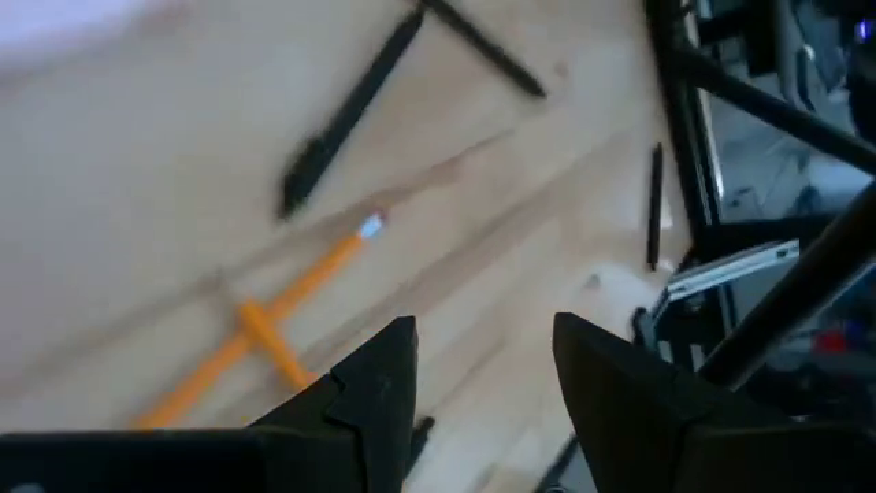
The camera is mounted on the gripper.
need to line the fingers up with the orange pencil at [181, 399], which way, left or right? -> From what I can see, left.
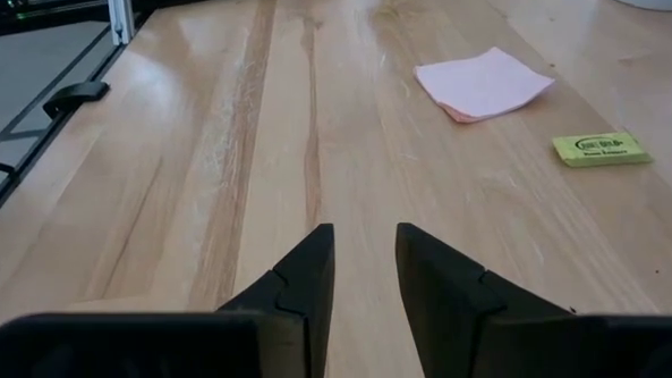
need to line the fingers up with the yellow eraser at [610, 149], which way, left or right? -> From what I can see, right.
